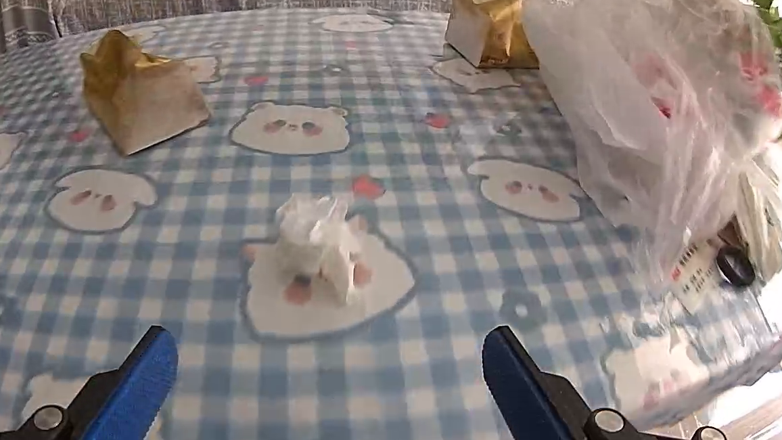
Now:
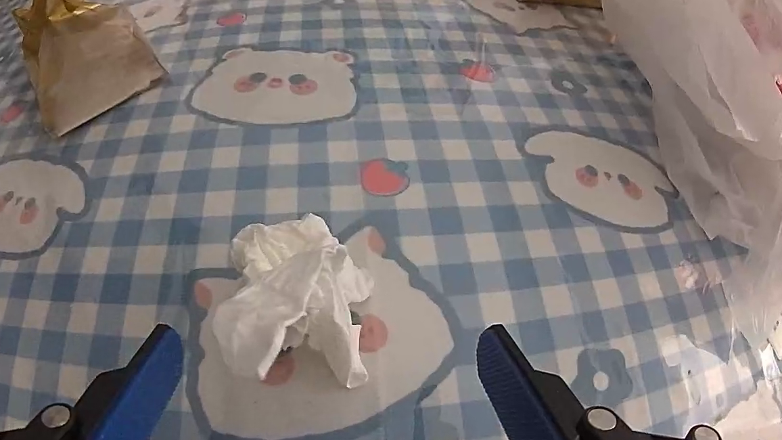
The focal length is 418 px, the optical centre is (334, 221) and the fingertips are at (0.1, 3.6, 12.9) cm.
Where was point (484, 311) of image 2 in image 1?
[435, 265]
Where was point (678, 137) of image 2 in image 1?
[587, 158]
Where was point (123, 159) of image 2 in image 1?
[185, 172]
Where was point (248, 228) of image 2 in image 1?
[285, 204]
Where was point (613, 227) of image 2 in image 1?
[531, 219]
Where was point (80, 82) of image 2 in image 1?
[149, 116]
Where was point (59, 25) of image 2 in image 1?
[138, 71]
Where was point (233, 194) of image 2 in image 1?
[268, 195]
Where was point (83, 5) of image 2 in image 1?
[158, 58]
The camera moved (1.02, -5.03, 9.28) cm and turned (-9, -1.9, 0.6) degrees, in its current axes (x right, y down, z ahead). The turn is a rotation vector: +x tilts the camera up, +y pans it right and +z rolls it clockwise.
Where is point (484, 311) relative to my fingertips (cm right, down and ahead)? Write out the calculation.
Match in image 1: (435, 265)
Lens distortion: small
Corrected for the turn = (435, 265) rotated by (9, 1.9, -0.6) degrees = (450, 198)
Disparity in y = 198 − 311 = -113 px
Pixels from centre = 198 − 221 = -23 px
Depth = (focal length × move down − pixels from centre × move ahead) / disparity = (418 × (-5.03) − (-23) × 9.28) / (-113) = (-2102.54 − (-213.44)) / (-113) = -1889.1 / (-113) = 16.7 cm
Right of the camera ≈ 6.4 cm
Down from the camera ≈ 3.8 cm
From the fingertips = (right, down, depth) − fingertips = (6.4, 3.8, 16.7) − (0.1, 3.6, 12.9) = (6.3, 0.2, 3.8) cm
If I closed now, would that point be between the fingertips? no
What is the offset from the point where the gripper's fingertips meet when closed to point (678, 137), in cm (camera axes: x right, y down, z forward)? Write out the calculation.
Match in image 1: (587, 158)
Lens distortion: too large to triangulate
Depth by eye ≈ 18.9 cm
Right of the camera ≈ 21.2 cm
Down from the camera ≈ -5.2 cm
From the fingertips = (right, down, depth) − fingertips = (21.2, -5.2, 18.9) − (0.1, 3.6, 12.9) = (21.1, -8.8, 6.0) cm
If I closed now, would that point be between the fingertips? no
